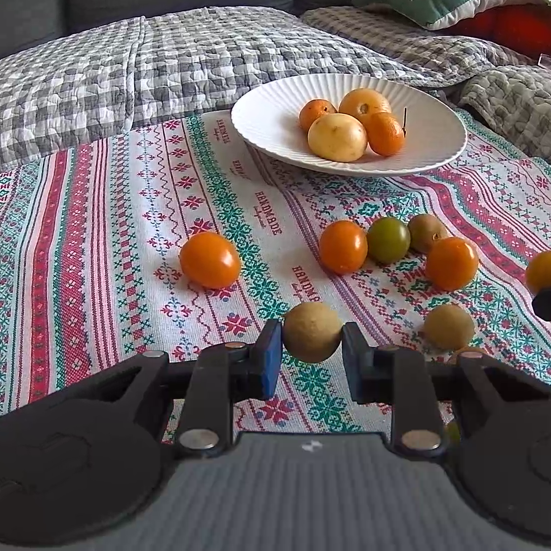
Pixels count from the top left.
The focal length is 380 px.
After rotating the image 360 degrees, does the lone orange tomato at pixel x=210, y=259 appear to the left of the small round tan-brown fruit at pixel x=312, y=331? yes
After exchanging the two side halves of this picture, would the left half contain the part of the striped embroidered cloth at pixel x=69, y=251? no
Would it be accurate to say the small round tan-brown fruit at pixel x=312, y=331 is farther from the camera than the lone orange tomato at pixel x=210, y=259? no
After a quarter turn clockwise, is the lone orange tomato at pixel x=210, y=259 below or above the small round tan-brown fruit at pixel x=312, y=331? above
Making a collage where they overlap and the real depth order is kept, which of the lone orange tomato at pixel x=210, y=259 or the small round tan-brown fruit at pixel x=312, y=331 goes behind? the lone orange tomato
